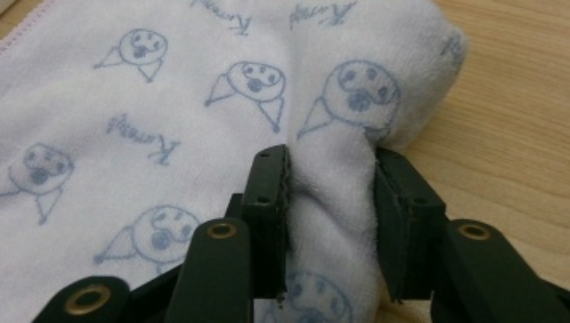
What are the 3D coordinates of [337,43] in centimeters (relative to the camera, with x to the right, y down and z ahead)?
(1.4, -3.0, 8.9)

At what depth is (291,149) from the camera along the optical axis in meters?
0.094

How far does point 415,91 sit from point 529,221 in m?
0.059

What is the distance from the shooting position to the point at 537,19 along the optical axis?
139 millimetres

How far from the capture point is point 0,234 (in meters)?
0.099

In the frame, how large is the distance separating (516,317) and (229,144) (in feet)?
0.256

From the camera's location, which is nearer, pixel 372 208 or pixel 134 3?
pixel 372 208

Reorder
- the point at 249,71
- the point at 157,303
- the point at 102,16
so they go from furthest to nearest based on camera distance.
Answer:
the point at 102,16 → the point at 249,71 → the point at 157,303

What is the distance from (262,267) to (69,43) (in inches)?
5.13

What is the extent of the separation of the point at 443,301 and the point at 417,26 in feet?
0.209

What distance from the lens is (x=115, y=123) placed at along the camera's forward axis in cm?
12.5

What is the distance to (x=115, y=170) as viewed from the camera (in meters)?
0.104

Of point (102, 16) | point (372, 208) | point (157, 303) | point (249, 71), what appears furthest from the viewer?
point (102, 16)

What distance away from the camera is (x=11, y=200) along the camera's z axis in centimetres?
10.3

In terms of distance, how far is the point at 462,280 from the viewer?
0.191ft

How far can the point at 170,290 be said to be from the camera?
6.5 cm

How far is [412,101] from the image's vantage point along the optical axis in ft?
0.286

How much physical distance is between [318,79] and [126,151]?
0.205ft

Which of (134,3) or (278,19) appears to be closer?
(278,19)

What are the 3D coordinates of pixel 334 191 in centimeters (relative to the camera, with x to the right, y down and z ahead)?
(1.2, 0.7, 8.4)

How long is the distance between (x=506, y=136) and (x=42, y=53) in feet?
0.595

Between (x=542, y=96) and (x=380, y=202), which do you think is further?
(x=542, y=96)

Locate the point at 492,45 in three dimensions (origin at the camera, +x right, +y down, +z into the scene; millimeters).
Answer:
(85, -47, 137)
